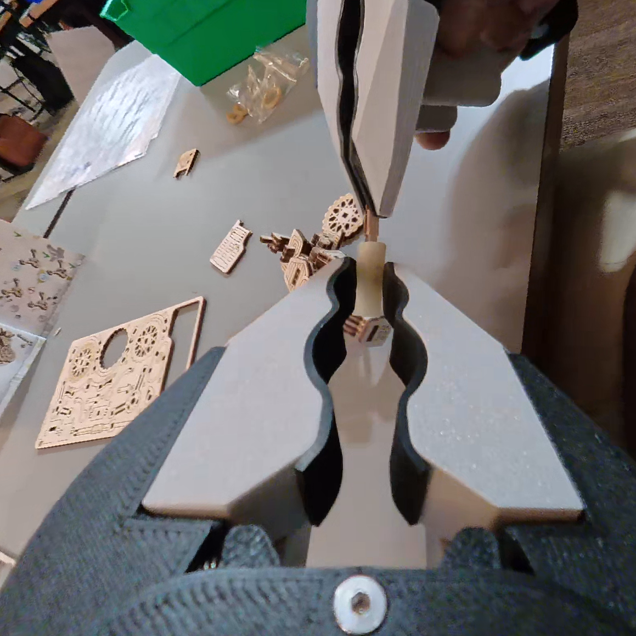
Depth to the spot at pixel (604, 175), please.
24.9 centimetres
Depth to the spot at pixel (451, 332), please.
9.6 centimetres
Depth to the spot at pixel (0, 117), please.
399.7 centimetres
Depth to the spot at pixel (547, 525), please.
6.1 centimetres
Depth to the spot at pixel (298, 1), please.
39.2 centimetres
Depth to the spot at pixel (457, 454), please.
7.0 centimetres
